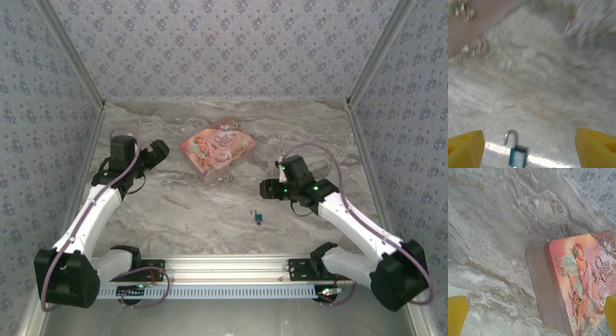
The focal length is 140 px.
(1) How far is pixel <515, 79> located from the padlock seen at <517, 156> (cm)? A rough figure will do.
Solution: About 12 cm.
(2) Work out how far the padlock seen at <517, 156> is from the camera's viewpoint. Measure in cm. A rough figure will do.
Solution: 20 cm from the camera.
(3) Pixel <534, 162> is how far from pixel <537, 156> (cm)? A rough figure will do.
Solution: It's about 1 cm.
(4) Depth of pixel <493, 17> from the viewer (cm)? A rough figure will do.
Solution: I'd say 22 cm.
